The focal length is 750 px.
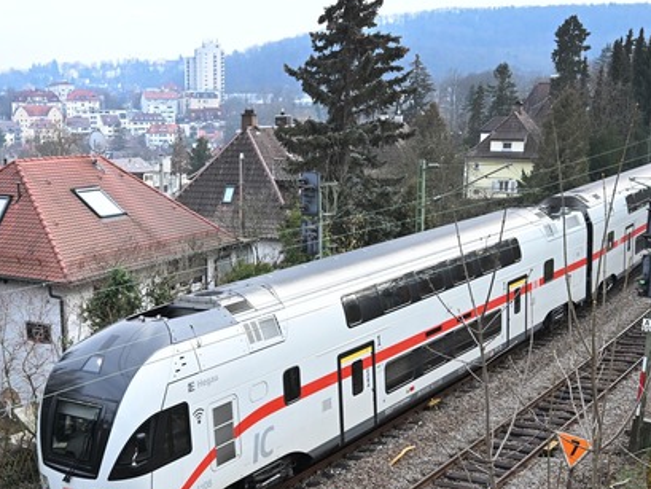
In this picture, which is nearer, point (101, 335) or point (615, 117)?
point (101, 335)

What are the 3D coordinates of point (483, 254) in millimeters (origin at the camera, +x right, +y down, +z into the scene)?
(3427, 209, 16408)

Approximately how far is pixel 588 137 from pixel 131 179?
81.7 ft

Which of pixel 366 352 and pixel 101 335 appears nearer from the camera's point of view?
pixel 101 335

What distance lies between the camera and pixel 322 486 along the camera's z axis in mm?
12643

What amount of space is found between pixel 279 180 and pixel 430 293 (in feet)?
61.5

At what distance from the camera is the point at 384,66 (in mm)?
25790

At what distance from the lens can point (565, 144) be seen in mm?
35834

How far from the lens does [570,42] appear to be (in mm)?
57273

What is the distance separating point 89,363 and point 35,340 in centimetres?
1050

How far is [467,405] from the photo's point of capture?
15859 mm

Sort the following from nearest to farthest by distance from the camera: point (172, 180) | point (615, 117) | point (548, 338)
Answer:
point (548, 338) → point (615, 117) → point (172, 180)

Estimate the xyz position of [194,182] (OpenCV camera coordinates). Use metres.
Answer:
(-5.99, -2.85, 34.58)

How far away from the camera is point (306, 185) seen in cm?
1768

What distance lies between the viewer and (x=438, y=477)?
504 inches

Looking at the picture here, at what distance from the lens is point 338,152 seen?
1023 inches

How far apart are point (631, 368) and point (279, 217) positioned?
16573mm

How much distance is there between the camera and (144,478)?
9.71 m

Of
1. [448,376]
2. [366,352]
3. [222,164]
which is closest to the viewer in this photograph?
[366,352]

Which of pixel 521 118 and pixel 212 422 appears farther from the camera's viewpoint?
pixel 521 118

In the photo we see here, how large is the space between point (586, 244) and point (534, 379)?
5.52 meters

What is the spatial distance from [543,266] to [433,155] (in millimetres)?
20226

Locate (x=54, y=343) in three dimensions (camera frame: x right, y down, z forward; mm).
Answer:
(-7066, 2577, 19594)
